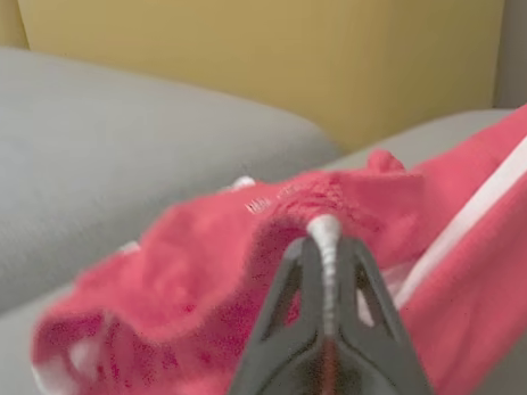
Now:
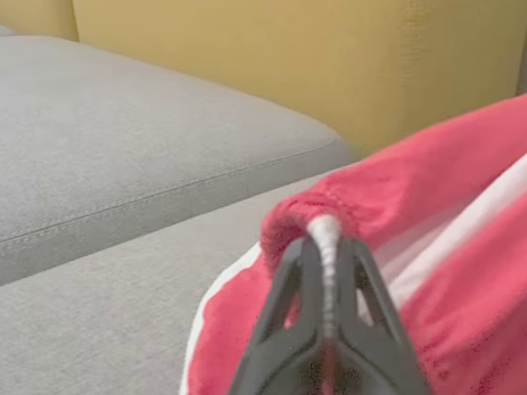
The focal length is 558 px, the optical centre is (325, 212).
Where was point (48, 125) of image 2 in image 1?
[4, 142]
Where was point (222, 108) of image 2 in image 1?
[193, 109]
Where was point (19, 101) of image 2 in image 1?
out of view
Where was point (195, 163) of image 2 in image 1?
[171, 171]
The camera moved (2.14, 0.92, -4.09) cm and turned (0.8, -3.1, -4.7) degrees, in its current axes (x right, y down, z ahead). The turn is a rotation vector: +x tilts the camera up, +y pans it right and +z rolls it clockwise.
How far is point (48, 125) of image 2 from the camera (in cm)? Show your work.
In image 1: (4, 142)
Lens distortion: small
Corrected for the turn = (4, 142) rotated by (-0.8, 3.1, 4.7) degrees = (50, 128)
Shift in y = 128 - 125 = 3 px, too small to triangulate
Depth by eye: about 63.3 cm
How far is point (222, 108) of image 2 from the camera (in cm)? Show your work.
In image 1: (193, 109)
Lens distortion: small
Corrected for the turn = (193, 109) rotated by (-0.8, 3.1, 4.7) degrees = (233, 109)
Shift in x = 233 - 222 = 11 px
Pixels from centre = 233 - 325 = -92 px
Depth = (focal length * move right - pixels from centre * move ahead) / shift = (558 * 2.14 - (-92) * (-4.09)) / 11 = (1194.12 - 376.28) / 11 = 817.84 / 11 = 74.3 cm
